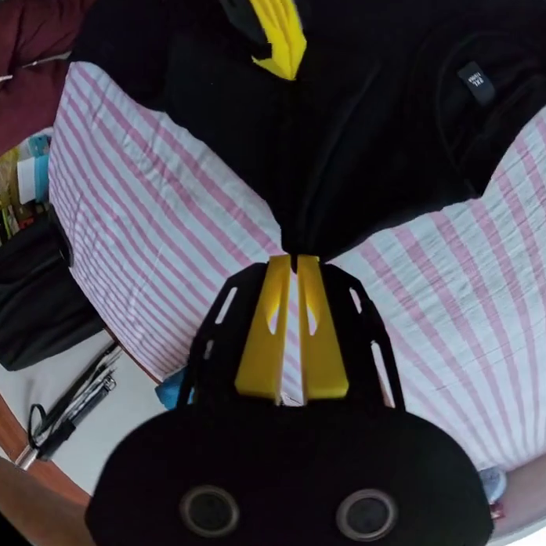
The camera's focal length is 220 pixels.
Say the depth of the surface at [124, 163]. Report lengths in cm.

31.9 cm

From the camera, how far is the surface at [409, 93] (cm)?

14.3 cm

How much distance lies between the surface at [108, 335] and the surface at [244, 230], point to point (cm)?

155.8 cm

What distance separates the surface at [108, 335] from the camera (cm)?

126.2 cm

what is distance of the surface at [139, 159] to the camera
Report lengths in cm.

30.4 cm

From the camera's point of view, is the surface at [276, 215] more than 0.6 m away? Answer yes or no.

no

